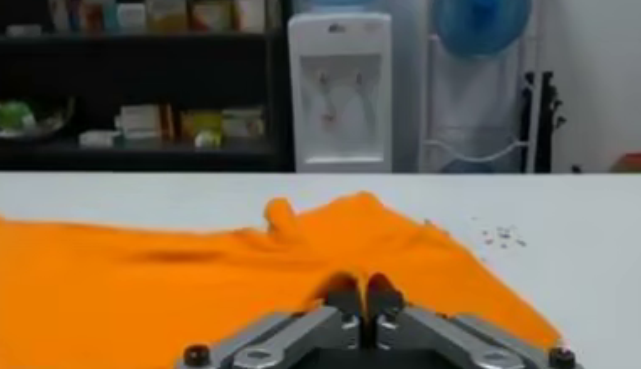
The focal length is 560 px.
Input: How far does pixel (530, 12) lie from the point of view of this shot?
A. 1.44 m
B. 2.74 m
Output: A.
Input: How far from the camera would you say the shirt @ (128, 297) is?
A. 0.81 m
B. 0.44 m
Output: B.
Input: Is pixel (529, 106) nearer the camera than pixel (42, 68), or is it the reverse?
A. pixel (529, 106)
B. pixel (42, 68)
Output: A.
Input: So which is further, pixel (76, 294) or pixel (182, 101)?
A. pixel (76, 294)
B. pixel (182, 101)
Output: B.
